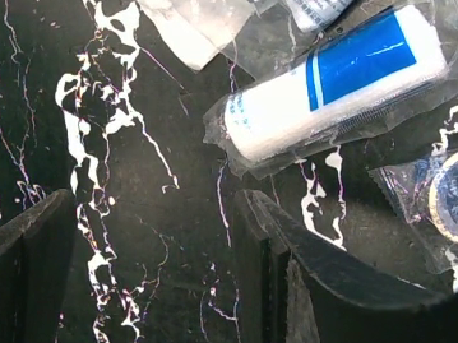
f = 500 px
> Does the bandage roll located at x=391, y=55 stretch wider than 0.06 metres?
No
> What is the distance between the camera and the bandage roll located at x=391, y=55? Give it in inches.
6.8 inches
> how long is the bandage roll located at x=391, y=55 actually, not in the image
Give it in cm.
8.4 centimetres
